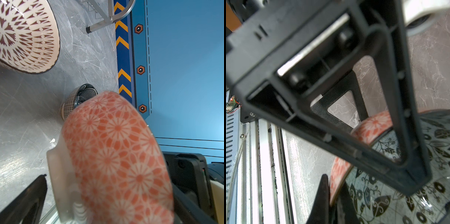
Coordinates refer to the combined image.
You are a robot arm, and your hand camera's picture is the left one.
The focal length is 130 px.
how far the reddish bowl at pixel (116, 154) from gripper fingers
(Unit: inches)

1.7 inches

